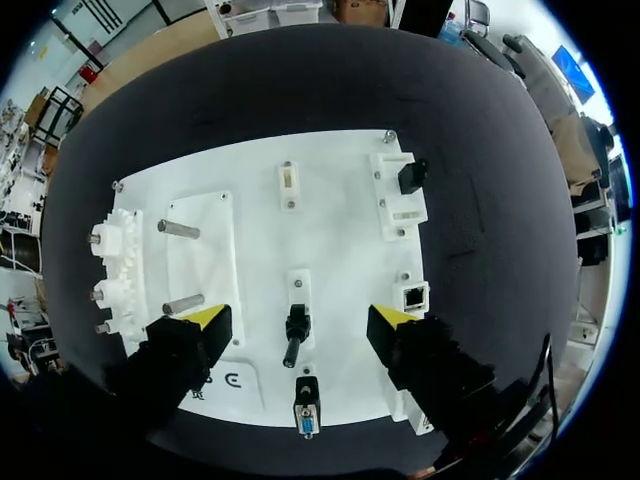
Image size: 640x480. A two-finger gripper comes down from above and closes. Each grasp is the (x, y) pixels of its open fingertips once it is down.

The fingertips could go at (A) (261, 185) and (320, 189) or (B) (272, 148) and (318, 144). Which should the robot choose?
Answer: A

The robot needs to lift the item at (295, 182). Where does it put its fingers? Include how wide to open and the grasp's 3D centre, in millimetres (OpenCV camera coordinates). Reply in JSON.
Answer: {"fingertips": [[267, 186], [315, 184]], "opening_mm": 35, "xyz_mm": [-13, -35, 150]}

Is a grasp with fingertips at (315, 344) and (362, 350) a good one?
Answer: No

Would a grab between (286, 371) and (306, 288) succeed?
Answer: Yes

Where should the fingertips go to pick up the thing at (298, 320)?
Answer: [[258, 324], [333, 338]]

